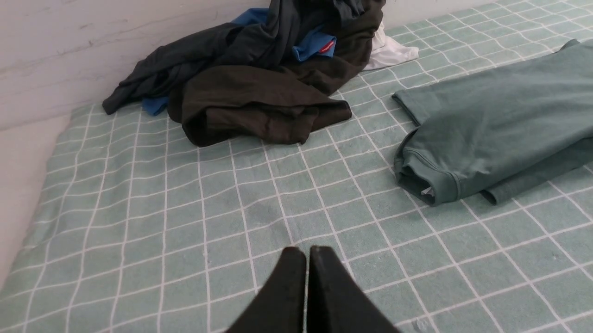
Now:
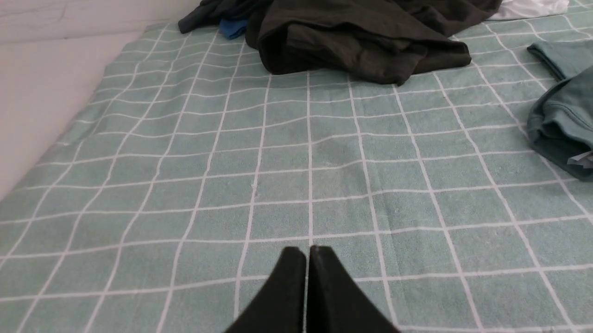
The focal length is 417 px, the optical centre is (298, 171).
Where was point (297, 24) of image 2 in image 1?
[212, 108]
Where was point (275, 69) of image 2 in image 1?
[201, 143]
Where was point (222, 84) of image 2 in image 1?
[158, 163]
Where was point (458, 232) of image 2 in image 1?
[355, 262]
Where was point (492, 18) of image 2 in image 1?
[365, 69]
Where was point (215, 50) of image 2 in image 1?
[143, 129]
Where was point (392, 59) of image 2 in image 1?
[293, 122]
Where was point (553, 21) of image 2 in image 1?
[409, 67]
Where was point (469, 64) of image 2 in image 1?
[351, 117]
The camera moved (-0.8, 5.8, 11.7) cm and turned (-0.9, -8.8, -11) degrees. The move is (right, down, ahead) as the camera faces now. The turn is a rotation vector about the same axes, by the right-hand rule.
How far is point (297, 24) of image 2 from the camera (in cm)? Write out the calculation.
In image 1: (212, 108)
Lens distortion: small
With the camera's turn undone = (212, 108) rotated by (0.9, 8.8, 11) degrees = (291, 93)
Disparity in y = 93 − 24 = 69 px
Pixels from centre = 93 − 171 = -78 px
Depth = (focal length × move down − pixels from centre × move ahead) ÷ disparity = (417 × 5.8 − (-78) × 11.7) ÷ 69 = (2418.6 − (-912.6)) ÷ 69 = 3331.2 ÷ 69 = 48.3 cm
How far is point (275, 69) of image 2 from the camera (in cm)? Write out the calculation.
In image 1: (201, 143)
Lens distortion: small
With the camera's turn undone = (201, 143) rotated by (0.9, 8.8, 11) degrees = (274, 126)
Disparity in y = 126 − 69 = 57 px
Pixels from centre = 126 − 171 = -45 px
Depth = (focal length × move down − pixels from centre × move ahead) ÷ disparity = (417 × 5.8 − (-45) × 11.7) ÷ 57 = (2418.6 − (-526.5)) ÷ 57 = 2945.1 ÷ 57 = 51.7 cm
